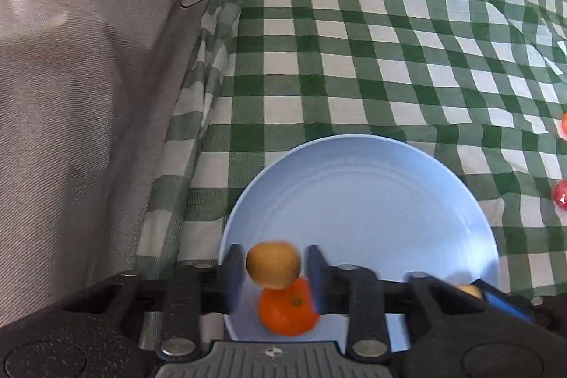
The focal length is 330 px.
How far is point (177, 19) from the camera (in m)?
0.29
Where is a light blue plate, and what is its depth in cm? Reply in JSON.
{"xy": [364, 187], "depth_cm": 23.2}
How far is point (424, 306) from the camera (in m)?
0.07
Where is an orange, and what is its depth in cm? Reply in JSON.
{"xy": [285, 312], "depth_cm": 17.0}
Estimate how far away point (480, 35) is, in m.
0.34
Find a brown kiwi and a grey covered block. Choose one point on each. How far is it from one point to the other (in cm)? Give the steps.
Brown kiwi: pixel (272, 264), depth ~ 13.1 cm
Grey covered block: pixel (58, 78), depth ~ 14.4 cm
Difference in the image plane ~ 14.9 cm
Depth difference = 14.4 - 13.1 = 1.3 cm
Total distance = sqrt(difference in the image plane**2 + depth difference**2) = sqrt(14.9**2 + 1.3**2) = 15.0 cm
